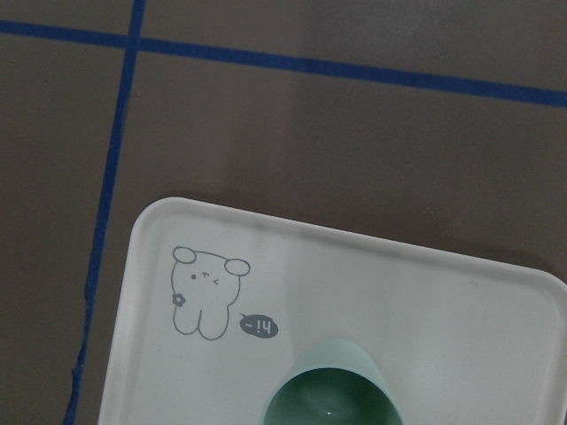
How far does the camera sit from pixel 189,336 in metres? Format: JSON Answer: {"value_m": 0.304}
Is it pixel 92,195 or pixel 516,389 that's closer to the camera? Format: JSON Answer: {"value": "pixel 516,389"}
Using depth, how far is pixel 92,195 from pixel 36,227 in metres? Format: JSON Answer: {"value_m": 0.055}
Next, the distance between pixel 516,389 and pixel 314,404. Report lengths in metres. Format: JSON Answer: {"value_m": 0.135}
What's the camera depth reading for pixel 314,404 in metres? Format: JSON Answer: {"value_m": 0.287}
